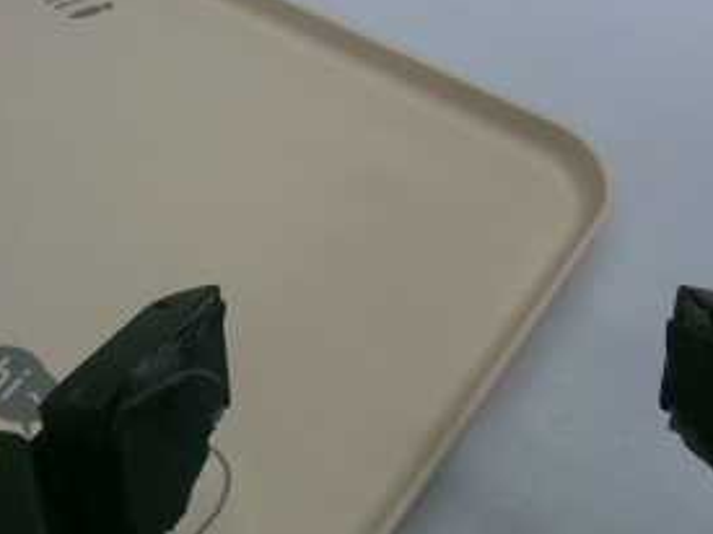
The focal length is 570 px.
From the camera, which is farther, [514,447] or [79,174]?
[79,174]

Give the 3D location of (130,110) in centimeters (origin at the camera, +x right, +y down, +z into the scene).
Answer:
(-9.1, -6.4, 23.8)

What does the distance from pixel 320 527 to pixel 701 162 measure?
18.9cm

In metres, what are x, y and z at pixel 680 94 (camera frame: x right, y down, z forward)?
(0.136, -0.072, 0.229)

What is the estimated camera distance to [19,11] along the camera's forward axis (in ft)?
0.926

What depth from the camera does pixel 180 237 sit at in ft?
0.657

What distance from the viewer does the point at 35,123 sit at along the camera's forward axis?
23.7cm

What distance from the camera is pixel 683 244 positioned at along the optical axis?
0.188 metres

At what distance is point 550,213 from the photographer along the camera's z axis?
0.639 ft

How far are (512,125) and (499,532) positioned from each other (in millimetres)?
145

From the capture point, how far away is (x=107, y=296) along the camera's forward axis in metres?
0.188

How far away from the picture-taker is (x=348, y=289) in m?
0.184

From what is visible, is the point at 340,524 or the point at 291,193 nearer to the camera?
the point at 340,524

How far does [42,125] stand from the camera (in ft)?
0.776

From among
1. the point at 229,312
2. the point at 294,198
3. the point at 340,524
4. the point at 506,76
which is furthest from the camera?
the point at 506,76

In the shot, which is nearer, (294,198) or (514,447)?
(514,447)

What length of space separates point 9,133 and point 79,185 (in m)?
0.046

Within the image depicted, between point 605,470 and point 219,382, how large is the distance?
0.114 meters

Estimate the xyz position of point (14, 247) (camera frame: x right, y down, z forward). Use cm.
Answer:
(-11.7, -0.6, 20.2)

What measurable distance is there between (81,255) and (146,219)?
24 mm

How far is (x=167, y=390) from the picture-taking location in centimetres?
7.7

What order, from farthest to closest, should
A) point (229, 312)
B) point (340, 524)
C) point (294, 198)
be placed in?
point (294, 198) > point (229, 312) > point (340, 524)

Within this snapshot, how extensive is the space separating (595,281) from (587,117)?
79 millimetres
